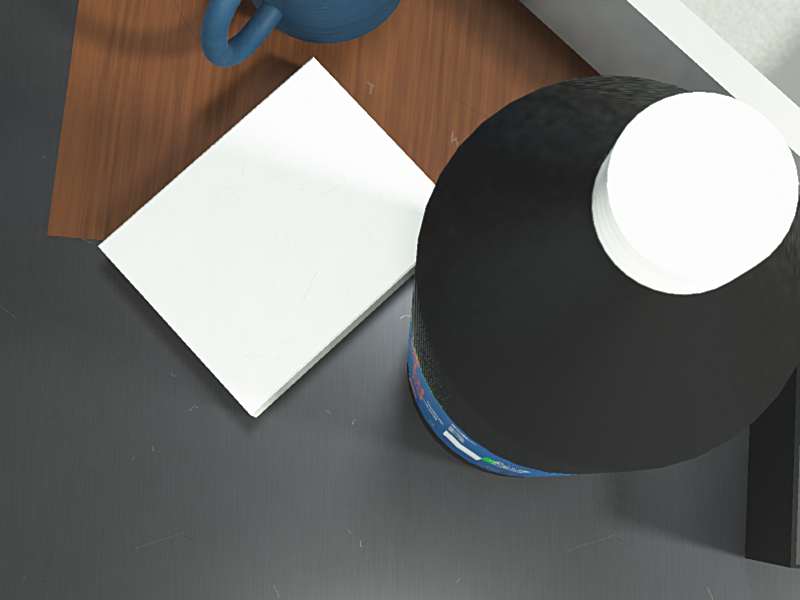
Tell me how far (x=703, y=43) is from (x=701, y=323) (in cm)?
24.6

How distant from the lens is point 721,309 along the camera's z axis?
0.741 feet

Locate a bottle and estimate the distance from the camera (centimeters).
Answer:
(606, 280), 22.1 centimeters

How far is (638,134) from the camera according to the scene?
199 mm

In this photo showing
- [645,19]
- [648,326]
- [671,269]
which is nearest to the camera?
[671,269]

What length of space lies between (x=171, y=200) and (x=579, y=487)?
197 millimetres

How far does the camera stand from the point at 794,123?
443mm

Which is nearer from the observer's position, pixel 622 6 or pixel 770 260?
pixel 770 260

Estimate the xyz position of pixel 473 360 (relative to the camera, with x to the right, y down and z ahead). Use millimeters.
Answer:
(15, 13, 262)

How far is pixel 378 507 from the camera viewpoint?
49.8cm

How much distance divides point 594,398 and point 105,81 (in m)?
0.337

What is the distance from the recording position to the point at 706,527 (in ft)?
1.631

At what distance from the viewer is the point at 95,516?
0.497m

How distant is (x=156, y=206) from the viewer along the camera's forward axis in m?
0.494

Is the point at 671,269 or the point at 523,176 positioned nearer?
the point at 671,269

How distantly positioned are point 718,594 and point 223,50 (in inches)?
11.15

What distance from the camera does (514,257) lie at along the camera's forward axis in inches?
9.49

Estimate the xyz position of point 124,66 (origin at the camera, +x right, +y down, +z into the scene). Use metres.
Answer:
(-0.115, -0.097, 0.523)
